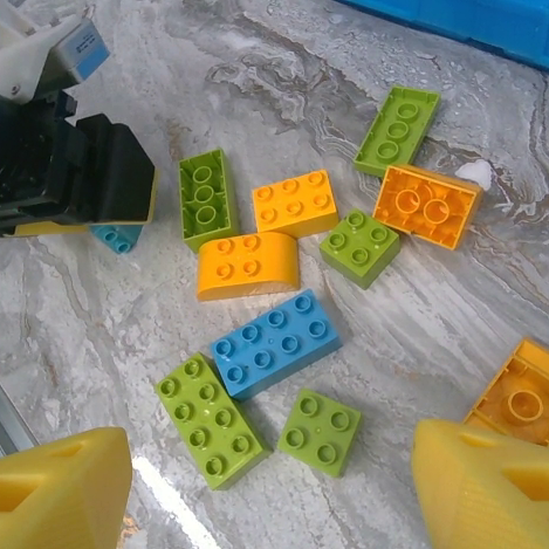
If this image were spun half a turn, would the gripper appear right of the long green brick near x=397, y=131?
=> Yes
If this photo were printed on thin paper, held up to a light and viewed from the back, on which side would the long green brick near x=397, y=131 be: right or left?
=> Left
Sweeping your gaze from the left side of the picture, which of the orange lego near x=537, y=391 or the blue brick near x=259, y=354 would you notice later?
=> The orange lego
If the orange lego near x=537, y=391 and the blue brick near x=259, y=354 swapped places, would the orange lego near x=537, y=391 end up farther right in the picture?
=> No
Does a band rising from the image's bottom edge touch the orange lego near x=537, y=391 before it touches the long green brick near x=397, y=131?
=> Yes
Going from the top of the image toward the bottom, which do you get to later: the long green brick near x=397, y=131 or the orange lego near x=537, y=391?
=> The orange lego
